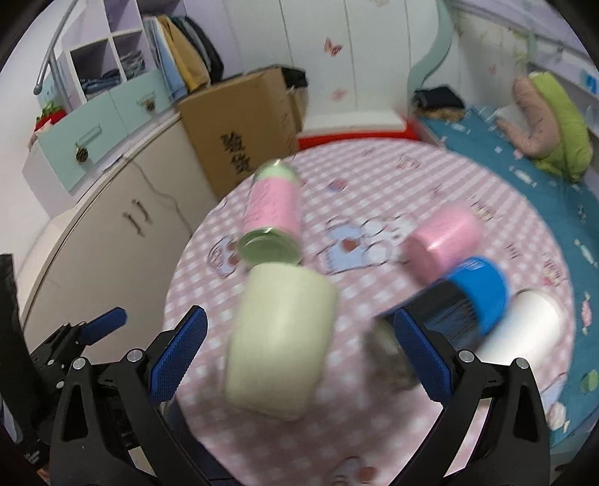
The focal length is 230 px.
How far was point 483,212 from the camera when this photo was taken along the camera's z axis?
24.9 centimetres

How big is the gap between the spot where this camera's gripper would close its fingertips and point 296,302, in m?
0.02

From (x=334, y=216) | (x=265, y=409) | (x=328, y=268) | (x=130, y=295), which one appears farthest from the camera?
(x=130, y=295)

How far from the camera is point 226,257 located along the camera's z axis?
0.29 metres

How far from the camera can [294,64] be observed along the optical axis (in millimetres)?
1184

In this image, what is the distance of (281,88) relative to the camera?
36.55 inches

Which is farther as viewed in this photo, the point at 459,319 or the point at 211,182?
the point at 211,182

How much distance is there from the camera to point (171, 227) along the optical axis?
0.88 meters

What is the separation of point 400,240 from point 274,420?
229mm

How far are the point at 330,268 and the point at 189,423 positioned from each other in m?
0.22

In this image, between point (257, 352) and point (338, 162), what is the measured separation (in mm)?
348

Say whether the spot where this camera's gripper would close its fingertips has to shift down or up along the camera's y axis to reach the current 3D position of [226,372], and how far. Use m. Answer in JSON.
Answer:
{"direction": "down", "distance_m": 0.049}

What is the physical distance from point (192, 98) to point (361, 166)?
85.7 centimetres

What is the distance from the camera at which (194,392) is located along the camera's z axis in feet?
0.57

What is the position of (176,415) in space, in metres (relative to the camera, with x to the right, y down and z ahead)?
(-0.127, 0.179, 0.165)

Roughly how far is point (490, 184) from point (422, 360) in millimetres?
374

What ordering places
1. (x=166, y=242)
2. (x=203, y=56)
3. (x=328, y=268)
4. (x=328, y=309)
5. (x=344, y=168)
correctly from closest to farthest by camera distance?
(x=328, y=309), (x=328, y=268), (x=344, y=168), (x=166, y=242), (x=203, y=56)

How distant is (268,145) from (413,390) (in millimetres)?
1019

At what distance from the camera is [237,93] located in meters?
0.77

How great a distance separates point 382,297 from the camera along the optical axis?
0.693ft

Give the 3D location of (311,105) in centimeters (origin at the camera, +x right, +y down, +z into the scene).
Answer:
(8.6, -96.2, 140.5)

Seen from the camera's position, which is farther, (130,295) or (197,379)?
(130,295)

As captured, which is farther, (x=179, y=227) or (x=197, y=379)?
(x=179, y=227)

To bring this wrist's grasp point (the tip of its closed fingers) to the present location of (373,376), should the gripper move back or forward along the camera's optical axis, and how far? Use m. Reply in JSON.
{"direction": "forward", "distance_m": 0.035}

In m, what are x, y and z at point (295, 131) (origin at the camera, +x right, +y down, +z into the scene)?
(-0.017, -0.664, 1.256)

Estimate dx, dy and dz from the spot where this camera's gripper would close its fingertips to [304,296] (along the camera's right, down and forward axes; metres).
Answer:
(0.002, -0.002, 0.019)

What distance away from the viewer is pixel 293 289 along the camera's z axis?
15.0 cm
